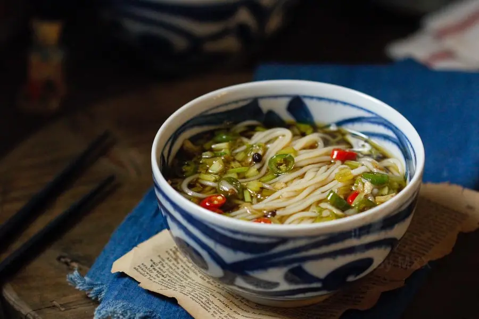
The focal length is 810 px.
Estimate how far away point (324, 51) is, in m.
0.97
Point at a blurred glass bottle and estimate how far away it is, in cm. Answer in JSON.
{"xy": [44, 69], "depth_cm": 81.5}
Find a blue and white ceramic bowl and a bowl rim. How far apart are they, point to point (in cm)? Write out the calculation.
Blue and white ceramic bowl: pixel (288, 246), depth ≈ 44.6 cm
Bowl rim: pixel (289, 228), depth ≈ 44.0 cm
Gap across the image ≈ 1.0 cm
Depth gap = 44.6 - 44.0 = 0.6 cm
Straight-line distance = √(gap across the image² + depth gap²) = √(1.0² + 0.6²) = 1.2 cm
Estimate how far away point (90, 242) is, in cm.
57.3
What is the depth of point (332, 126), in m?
0.58
